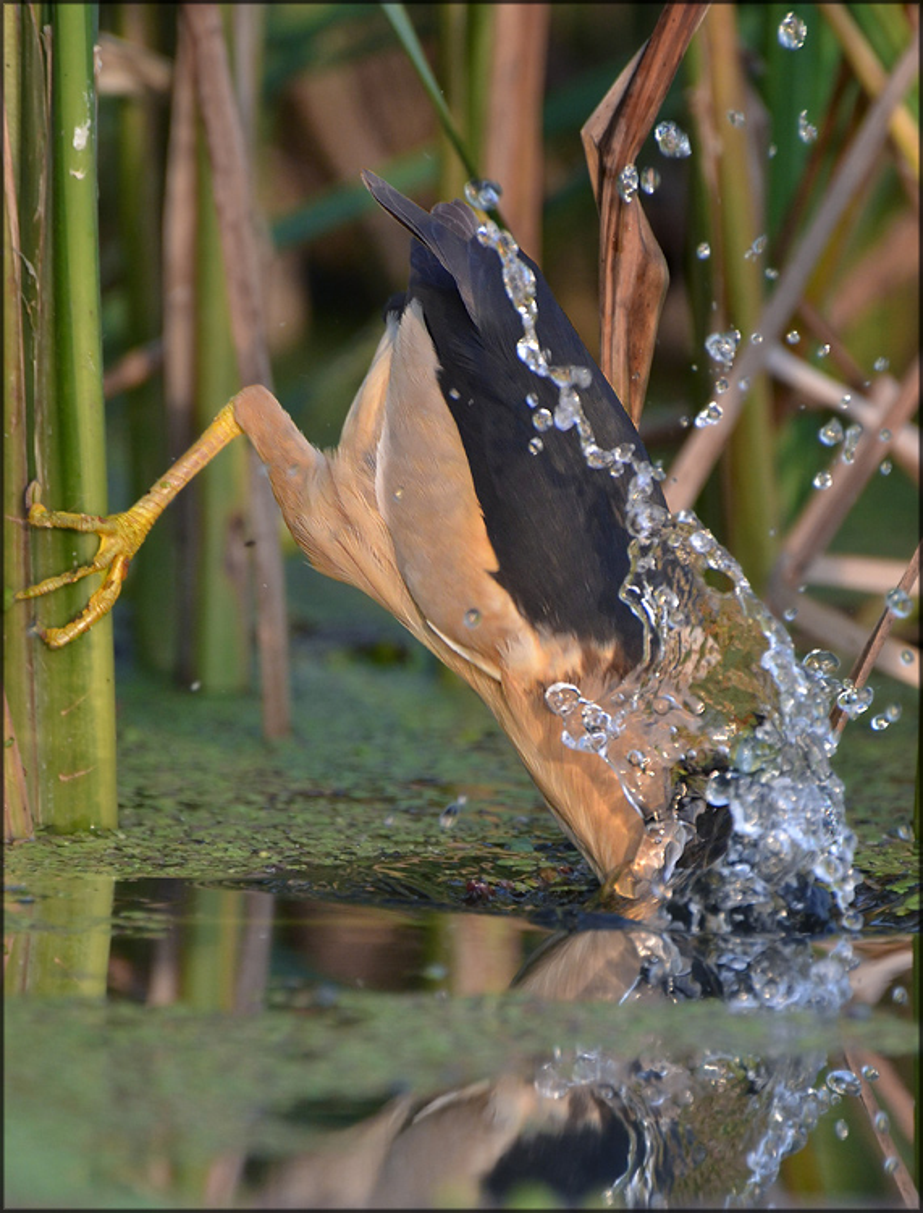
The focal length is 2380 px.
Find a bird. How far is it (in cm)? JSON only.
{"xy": [463, 507], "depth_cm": 60.9}
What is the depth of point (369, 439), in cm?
63.6
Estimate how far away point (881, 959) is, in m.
0.527
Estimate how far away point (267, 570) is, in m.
0.723
